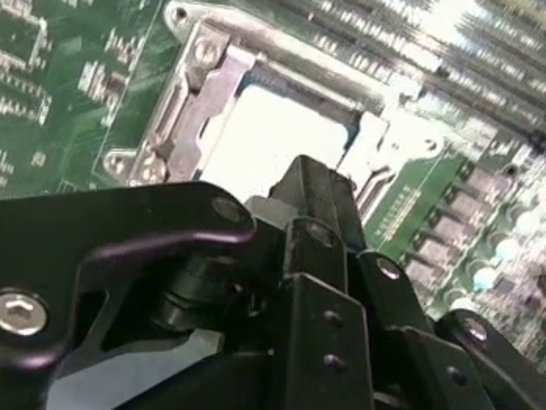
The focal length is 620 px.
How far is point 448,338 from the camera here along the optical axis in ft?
0.38

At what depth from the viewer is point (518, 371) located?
10.8cm

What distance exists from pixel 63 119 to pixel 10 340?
0.531 feet

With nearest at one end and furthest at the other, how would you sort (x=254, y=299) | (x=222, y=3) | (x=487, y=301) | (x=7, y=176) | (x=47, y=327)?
1. (x=47, y=327)
2. (x=254, y=299)
3. (x=222, y=3)
4. (x=7, y=176)
5. (x=487, y=301)

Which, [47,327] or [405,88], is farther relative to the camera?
[405,88]

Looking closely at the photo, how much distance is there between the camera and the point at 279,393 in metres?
0.07

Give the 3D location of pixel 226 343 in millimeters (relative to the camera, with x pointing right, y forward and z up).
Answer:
(-8, 110, -25)

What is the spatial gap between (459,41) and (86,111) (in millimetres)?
127

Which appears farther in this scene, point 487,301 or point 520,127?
point 487,301

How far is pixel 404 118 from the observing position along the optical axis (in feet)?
0.70

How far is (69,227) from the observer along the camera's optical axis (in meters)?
0.09

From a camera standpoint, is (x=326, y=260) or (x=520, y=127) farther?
(x=520, y=127)

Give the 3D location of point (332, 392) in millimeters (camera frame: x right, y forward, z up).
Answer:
(7, 76, -23)

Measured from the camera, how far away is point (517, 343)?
0.841 feet

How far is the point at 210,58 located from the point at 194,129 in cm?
2.4

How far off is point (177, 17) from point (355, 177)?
0.263 ft

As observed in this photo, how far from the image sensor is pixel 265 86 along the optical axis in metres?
0.20

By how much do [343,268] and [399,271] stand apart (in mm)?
18

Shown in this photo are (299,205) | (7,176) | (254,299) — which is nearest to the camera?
(254,299)

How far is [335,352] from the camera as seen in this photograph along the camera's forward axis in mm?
84

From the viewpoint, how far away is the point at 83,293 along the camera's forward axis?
8.5 centimetres

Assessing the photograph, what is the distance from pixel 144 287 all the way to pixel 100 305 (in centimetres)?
1.4

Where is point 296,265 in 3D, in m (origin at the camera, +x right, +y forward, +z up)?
(0.004, 0.106, -0.010)
